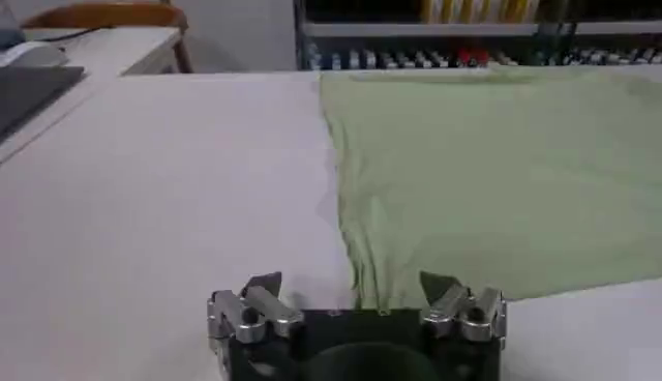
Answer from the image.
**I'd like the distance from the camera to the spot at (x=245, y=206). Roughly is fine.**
About 31 centimetres.

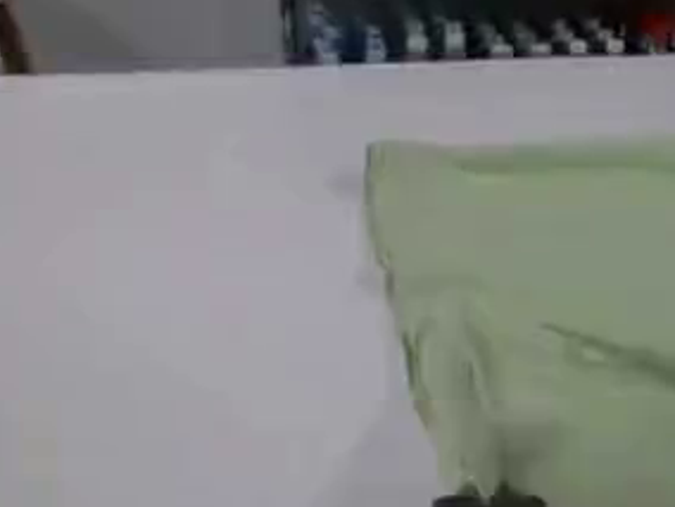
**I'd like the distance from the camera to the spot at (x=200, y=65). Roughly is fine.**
About 194 centimetres.

